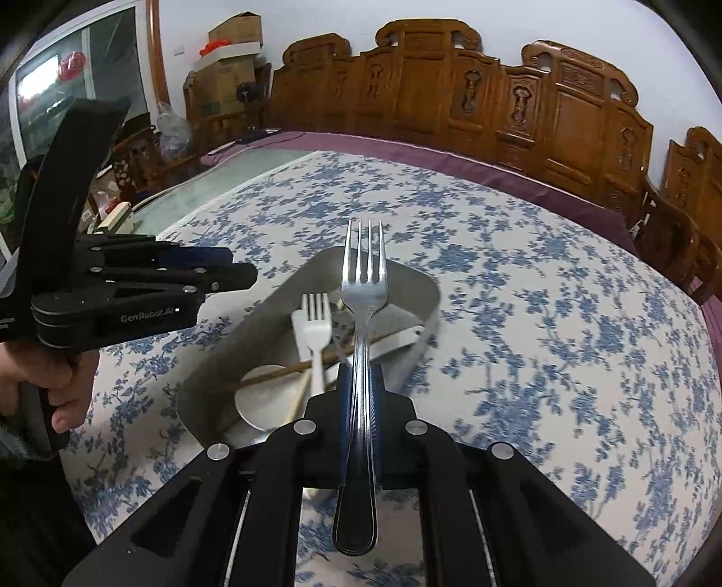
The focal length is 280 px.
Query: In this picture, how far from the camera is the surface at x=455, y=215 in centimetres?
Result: 40.7
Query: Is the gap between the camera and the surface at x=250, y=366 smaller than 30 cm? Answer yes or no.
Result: yes
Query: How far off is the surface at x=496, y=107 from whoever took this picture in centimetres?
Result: 82.0
